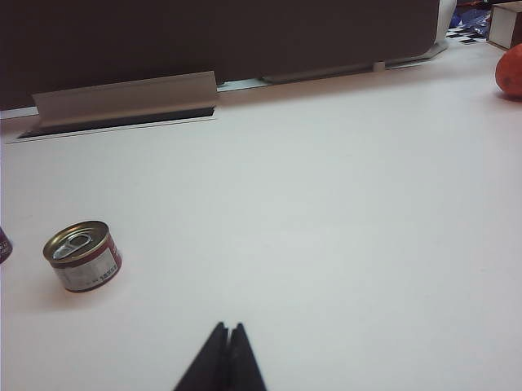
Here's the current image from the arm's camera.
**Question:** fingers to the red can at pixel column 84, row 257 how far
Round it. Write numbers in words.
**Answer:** Twenty-five centimetres

